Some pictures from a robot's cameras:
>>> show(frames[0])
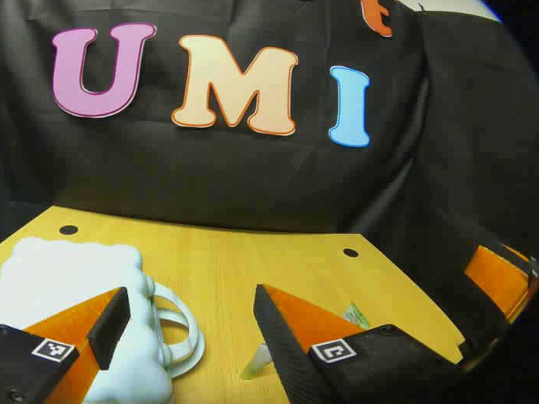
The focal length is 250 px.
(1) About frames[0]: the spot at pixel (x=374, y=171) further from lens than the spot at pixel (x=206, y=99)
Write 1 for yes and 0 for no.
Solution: 1
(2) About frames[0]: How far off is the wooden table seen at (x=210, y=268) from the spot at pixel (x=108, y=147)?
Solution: Around 44.5 centimetres
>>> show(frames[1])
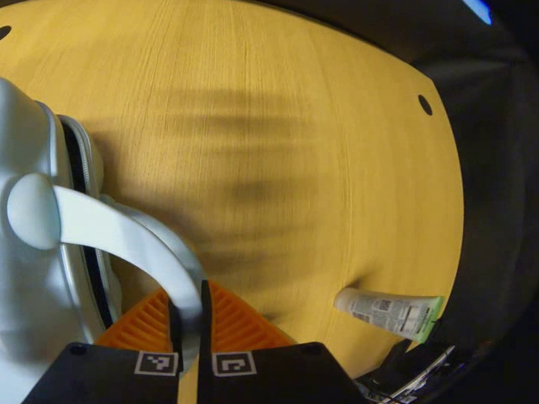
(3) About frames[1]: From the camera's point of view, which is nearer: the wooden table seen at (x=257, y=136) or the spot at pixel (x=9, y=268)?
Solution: The spot at pixel (x=9, y=268)
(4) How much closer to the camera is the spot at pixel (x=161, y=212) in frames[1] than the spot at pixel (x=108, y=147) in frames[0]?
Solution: 35.3 centimetres
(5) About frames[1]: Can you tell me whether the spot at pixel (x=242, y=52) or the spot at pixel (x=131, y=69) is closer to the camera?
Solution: The spot at pixel (x=131, y=69)
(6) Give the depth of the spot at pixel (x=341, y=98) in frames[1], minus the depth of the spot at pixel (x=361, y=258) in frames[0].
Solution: -48.4 centimetres
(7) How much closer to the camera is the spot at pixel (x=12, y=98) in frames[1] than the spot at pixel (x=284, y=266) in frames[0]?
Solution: 56.3 centimetres
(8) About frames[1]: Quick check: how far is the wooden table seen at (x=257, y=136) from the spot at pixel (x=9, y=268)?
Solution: Around 20.8 centimetres
